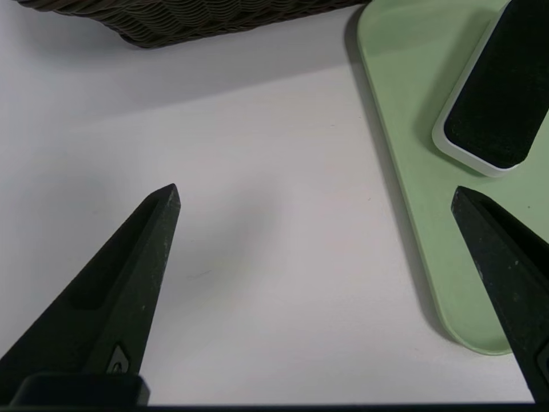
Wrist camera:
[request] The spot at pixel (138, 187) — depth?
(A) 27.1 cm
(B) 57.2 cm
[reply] (A)
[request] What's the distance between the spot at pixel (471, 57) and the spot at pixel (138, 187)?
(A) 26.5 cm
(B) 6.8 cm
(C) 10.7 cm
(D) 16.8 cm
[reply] (A)
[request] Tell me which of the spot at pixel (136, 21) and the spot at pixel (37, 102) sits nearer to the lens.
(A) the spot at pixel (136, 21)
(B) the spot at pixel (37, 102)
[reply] (A)
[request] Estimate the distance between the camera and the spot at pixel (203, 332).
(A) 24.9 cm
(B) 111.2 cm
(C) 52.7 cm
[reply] (A)
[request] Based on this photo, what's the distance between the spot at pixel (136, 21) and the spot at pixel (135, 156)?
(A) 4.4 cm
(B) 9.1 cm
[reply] (B)
